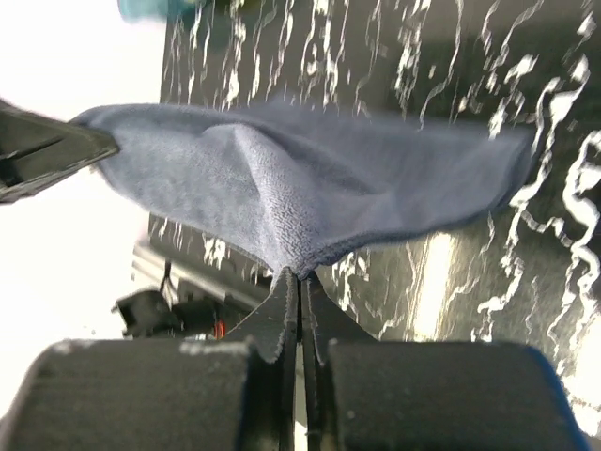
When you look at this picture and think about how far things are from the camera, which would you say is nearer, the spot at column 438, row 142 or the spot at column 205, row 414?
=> The spot at column 205, row 414
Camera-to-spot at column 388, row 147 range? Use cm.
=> 35.9 centimetres
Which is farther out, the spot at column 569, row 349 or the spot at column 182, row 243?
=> The spot at column 182, row 243
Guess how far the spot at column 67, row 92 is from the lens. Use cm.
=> 64.9 centimetres
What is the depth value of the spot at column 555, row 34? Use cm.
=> 29.8 centimetres
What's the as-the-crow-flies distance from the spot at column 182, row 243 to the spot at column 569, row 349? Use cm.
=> 58.9 centimetres
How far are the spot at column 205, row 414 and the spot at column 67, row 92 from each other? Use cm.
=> 78.9 centimetres
